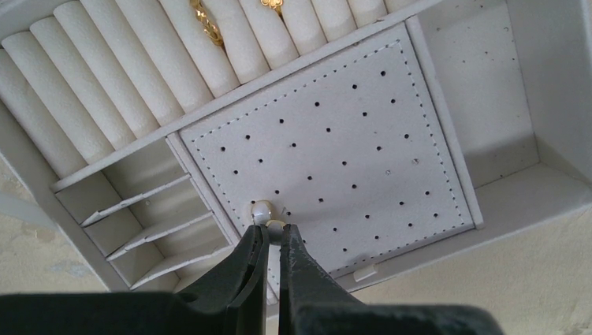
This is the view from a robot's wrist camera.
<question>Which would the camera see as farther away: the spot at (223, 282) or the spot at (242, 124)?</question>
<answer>The spot at (242, 124).</answer>
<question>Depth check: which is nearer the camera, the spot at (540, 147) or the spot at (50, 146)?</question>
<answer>The spot at (50, 146).</answer>
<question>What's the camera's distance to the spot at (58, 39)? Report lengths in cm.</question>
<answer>13.8 centimeters.</answer>
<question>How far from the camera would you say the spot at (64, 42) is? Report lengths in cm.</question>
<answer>13.9 centimeters.</answer>
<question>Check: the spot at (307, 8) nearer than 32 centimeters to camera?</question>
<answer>Yes.</answer>
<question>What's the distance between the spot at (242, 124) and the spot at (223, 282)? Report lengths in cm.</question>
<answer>7.6 centimeters.</answer>
